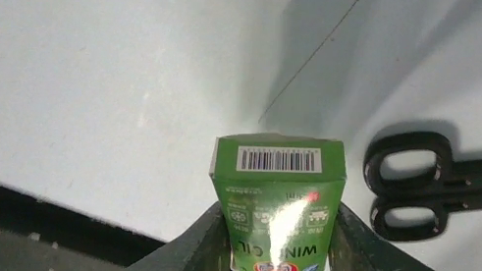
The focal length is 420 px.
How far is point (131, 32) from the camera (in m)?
0.13
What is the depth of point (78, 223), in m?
0.21
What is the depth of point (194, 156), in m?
0.17
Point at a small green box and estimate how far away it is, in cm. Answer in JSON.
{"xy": [279, 176], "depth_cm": 10.7}
